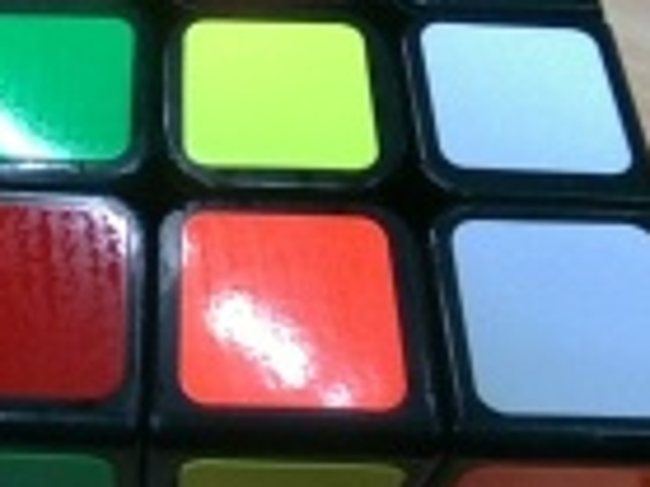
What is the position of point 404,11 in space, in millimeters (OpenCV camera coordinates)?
(6, -17, 77)

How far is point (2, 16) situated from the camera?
71mm

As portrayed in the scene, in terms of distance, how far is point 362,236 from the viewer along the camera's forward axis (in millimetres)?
67

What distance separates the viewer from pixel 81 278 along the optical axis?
62 millimetres

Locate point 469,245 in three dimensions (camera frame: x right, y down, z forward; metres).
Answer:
(0.009, 0.000, 0.068)

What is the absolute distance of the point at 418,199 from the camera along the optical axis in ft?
0.228

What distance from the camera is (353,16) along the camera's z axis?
0.076 meters

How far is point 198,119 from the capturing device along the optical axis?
0.228 feet

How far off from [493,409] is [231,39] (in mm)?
31

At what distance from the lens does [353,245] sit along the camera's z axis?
0.066 meters

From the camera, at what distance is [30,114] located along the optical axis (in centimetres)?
6.8

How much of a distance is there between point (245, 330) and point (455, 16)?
0.099 feet

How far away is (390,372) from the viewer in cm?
6.2

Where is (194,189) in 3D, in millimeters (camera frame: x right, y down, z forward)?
(-9, -4, 67)

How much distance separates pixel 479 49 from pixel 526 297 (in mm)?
20

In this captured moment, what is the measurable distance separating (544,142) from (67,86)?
3.3cm
